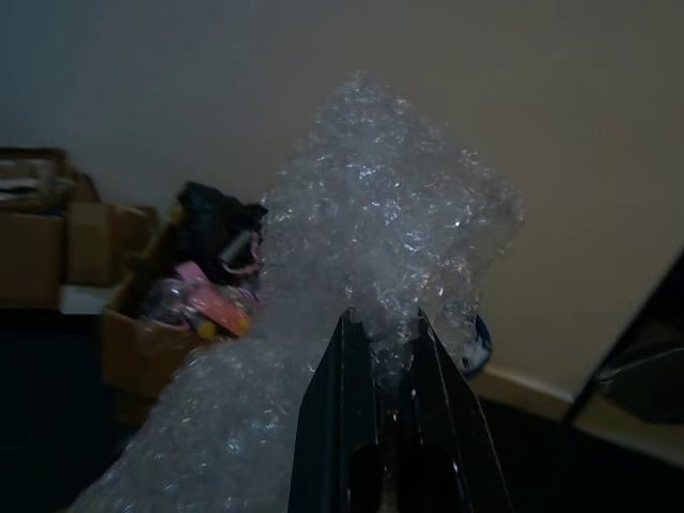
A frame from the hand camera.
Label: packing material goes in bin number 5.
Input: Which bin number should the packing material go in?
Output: The packing material should go in bin number 5.
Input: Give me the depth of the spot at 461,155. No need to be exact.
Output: 12 cm.
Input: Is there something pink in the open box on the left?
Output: Yes, there is.
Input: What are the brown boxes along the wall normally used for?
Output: Storing or carrying things
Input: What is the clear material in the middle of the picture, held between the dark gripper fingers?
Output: Bubble wrap
